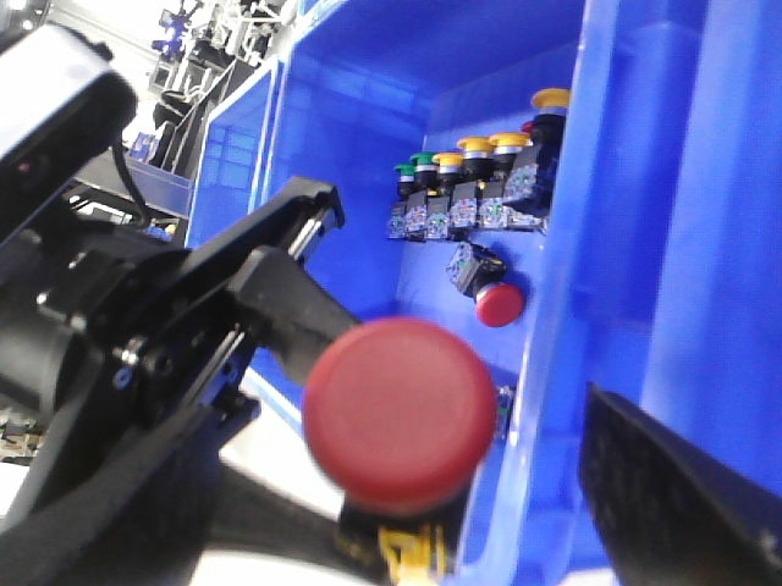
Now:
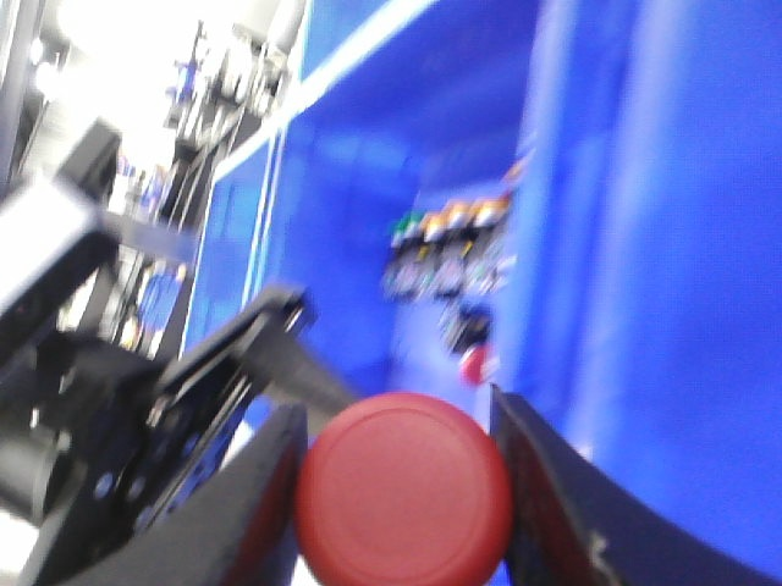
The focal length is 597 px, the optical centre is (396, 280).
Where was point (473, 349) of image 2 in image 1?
[487, 290]
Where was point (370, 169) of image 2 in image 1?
[378, 105]
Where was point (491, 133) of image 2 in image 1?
[510, 64]
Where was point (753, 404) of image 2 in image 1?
out of view
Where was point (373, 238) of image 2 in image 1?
[378, 182]
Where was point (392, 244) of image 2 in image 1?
[402, 181]
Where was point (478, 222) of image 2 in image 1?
[496, 155]
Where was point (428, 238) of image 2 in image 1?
[441, 172]
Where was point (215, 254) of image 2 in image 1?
[210, 201]
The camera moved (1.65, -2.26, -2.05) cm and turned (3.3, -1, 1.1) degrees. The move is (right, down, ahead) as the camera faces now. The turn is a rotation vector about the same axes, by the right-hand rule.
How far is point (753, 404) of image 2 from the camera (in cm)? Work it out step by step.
Same point in image 1: out of view, so can't triangulate
Estimated depth ~ 17.9 cm
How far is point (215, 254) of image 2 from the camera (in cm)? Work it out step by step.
Same point in image 1: (210, 201)
Lens distortion: small
Without the rotation = (210, 201) rotated by (-3.3, 1, -1.1) degrees = (221, 240)
Parallax in y = 240 - 254 = -14 px
Pixels from centre = 240 - 280 = -40 px
Depth = (focal length * move down - pixels from centre * move ahead) / parallax = (597 * (-2.26) - (-40) * (-2.05)) / (-14) = (-1349.22 - 82) / (-14) = -1431.22 / (-14) = 102.2 cm
